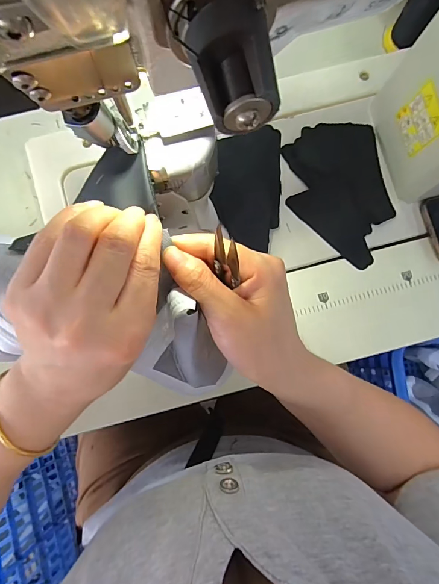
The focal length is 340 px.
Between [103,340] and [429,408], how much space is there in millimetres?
812

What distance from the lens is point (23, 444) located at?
20.8 centimetres

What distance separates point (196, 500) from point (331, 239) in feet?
0.98

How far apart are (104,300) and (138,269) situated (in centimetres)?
2.6

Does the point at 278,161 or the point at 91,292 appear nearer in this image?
the point at 91,292

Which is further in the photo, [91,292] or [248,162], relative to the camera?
[248,162]

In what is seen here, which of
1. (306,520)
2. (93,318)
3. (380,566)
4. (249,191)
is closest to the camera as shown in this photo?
(93,318)

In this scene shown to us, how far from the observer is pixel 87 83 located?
0.14 m

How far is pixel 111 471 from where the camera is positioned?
47.8cm

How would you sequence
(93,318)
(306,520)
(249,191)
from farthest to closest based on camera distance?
(249,191) → (306,520) → (93,318)

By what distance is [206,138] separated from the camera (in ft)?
0.73

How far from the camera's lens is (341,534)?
20.1 centimetres

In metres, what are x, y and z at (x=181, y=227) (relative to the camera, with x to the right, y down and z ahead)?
(-0.038, -0.064, 0.337)

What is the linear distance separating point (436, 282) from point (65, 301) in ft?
1.28

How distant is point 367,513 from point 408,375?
664 mm

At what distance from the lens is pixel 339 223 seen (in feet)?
1.30

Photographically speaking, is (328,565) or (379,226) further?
(379,226)

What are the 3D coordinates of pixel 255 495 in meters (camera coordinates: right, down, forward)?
(0.023, 0.130, 0.220)

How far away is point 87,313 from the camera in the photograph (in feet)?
0.53

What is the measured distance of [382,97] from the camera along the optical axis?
0.38m

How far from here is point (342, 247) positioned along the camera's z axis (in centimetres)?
39.7

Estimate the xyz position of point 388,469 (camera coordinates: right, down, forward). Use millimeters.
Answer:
(146, 153, 295)

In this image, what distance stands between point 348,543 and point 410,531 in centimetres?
4.7
